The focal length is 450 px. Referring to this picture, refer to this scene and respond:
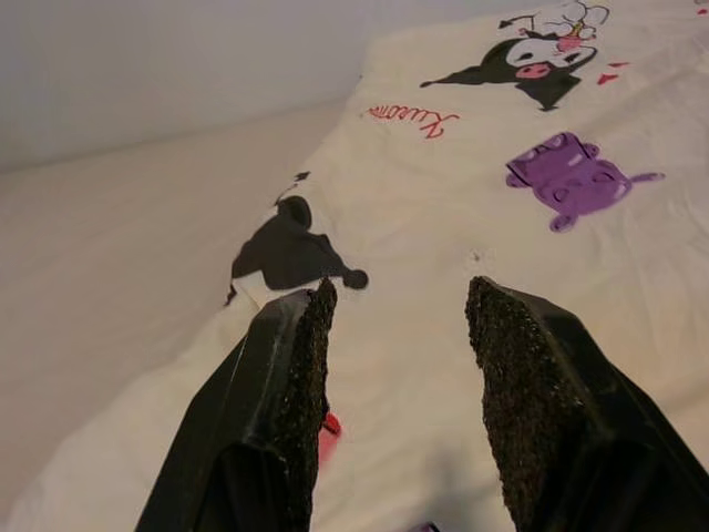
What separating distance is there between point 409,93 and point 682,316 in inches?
18.72

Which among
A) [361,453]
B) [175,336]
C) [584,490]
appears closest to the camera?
[584,490]

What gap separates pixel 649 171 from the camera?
13.79 inches

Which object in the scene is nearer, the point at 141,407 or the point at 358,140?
the point at 141,407

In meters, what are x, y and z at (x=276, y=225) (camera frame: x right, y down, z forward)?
(-0.074, -0.036, 0.431)

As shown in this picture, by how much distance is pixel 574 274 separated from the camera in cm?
29.4

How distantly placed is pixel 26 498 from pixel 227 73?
0.792 meters

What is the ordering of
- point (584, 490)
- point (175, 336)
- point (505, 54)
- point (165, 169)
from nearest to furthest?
point (584, 490), point (175, 336), point (505, 54), point (165, 169)

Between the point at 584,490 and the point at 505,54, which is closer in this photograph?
the point at 584,490

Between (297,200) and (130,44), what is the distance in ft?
2.166

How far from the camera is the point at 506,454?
84mm

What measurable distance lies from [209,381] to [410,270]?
268mm

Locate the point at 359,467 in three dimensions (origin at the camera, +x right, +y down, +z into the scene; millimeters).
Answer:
(3, 101, 223)

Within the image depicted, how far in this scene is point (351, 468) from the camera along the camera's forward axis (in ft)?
0.733

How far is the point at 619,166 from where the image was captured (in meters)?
0.365

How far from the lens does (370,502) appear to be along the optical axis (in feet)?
0.679

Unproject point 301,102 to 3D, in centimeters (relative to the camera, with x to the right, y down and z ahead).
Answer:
(-10.0, -31.3, 87.4)

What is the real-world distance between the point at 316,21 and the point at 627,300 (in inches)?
29.19

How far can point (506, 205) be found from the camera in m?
0.369

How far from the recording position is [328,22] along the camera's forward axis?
0.801 metres

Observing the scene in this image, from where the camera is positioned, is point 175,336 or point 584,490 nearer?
point 584,490

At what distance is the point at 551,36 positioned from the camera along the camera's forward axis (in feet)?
1.996

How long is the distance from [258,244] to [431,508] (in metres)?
0.279
